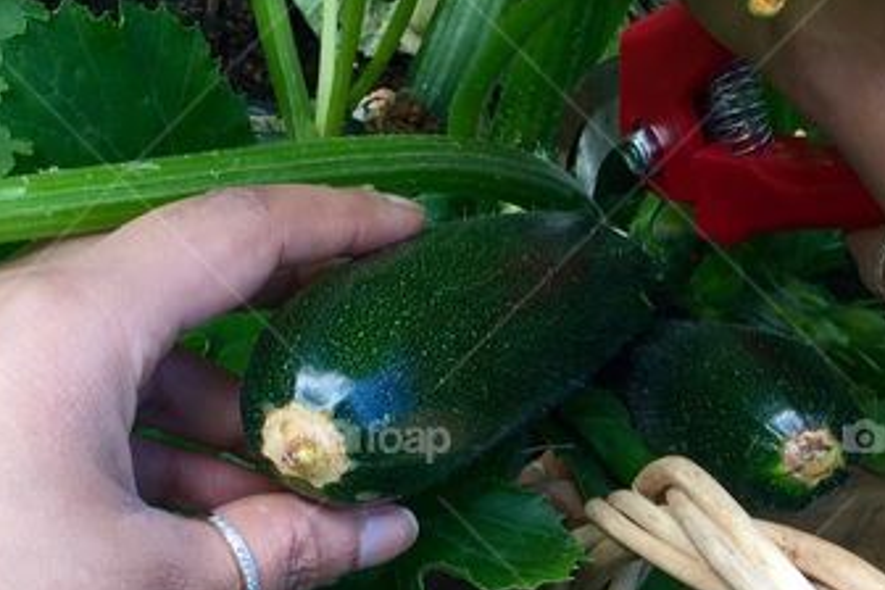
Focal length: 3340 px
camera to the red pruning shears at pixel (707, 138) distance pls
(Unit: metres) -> 0.715
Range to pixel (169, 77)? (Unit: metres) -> 0.722
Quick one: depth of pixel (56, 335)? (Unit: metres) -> 0.638
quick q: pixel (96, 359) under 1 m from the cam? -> Yes
